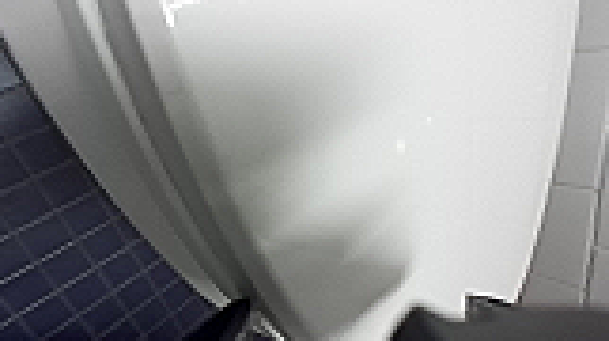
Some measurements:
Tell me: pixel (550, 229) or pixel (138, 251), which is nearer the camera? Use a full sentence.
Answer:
In the depth comparison of pixel (550, 229) and pixel (138, 251), the closer one is pixel (550, 229).
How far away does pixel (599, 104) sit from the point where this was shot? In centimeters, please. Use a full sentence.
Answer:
Seen from the camera, pixel (599, 104) lies at a depth of 36.4 centimetres.
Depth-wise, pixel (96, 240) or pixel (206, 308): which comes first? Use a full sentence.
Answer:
Out of pixel (96, 240) and pixel (206, 308), closest to the camera is pixel (96, 240).
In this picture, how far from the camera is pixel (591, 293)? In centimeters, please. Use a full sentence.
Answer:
The z-distance from the camera to pixel (591, 293) is 45.0 centimetres.
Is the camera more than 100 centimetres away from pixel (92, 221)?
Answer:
no
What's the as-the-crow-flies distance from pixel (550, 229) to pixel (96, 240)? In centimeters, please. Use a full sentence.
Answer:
A string stretched from pixel (550, 229) to pixel (96, 240) would measure 64.2 centimetres.
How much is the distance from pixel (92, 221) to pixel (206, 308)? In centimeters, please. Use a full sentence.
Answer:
A straight line from pixel (92, 221) to pixel (206, 308) would be 27.0 centimetres long.
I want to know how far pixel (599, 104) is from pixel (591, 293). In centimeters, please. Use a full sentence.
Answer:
The distance of pixel (599, 104) from pixel (591, 293) is about 26.2 centimetres.
